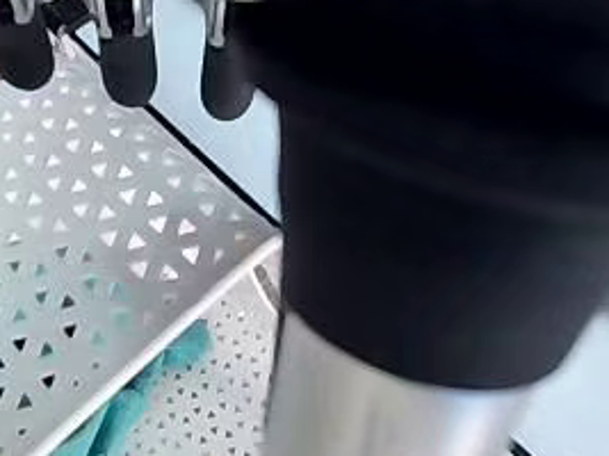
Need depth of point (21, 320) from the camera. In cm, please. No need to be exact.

Close to 18 cm.

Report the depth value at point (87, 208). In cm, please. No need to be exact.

The depth is 19 cm.

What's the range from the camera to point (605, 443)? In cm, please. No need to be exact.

43 cm, roughly.

